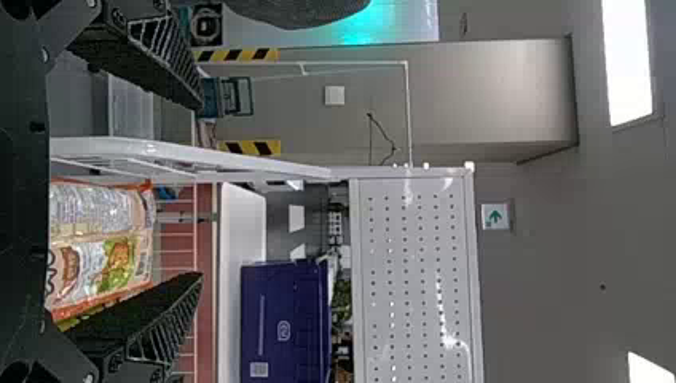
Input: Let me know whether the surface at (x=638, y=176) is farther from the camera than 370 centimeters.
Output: no
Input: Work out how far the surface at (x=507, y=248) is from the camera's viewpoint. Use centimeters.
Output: 309 centimeters
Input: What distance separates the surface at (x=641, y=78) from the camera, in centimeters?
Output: 167 centimeters
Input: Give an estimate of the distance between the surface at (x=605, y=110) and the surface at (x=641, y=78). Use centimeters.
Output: 27 centimeters
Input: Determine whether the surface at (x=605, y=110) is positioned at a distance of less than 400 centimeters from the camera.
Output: yes
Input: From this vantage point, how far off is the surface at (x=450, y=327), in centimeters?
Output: 52 centimeters
